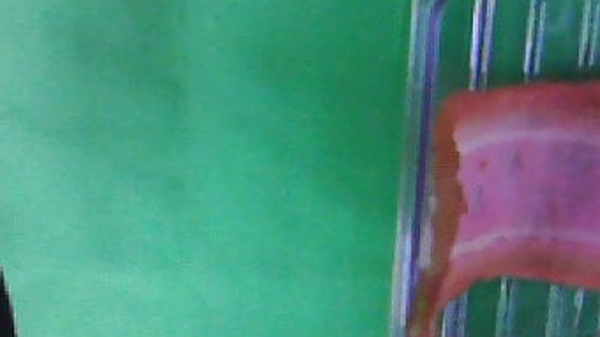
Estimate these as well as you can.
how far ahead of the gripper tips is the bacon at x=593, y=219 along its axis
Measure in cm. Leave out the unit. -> 5.9
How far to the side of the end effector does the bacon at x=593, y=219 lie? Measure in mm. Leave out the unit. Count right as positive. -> 50
